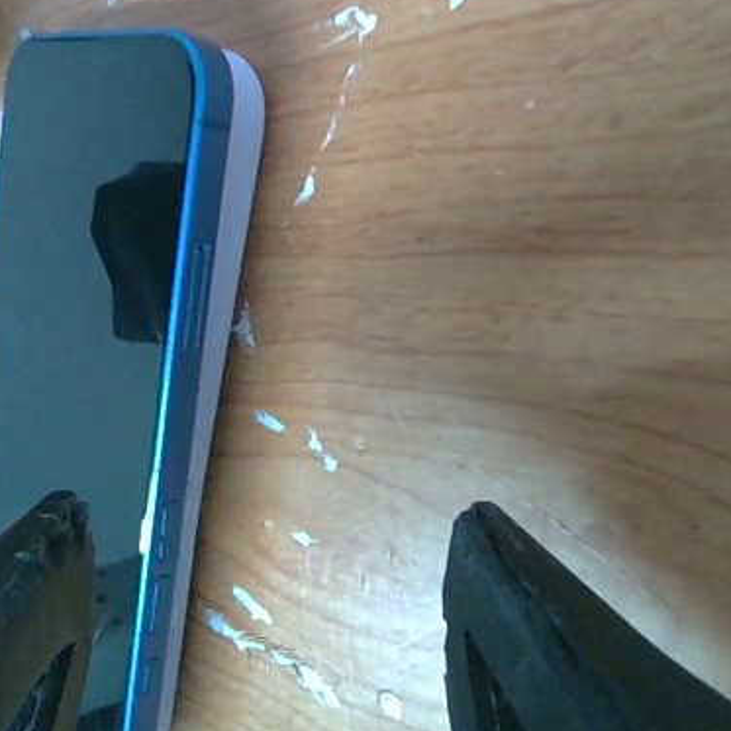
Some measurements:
Before grasping the phone at (132, 132), what lateral and vertical alignment move is needed? A rough figure will do. Left by 25mm, up by 31mm.
What's the distance to the phone at (132, 132) from the camera position? A rough figure will do. Approx. 134mm.
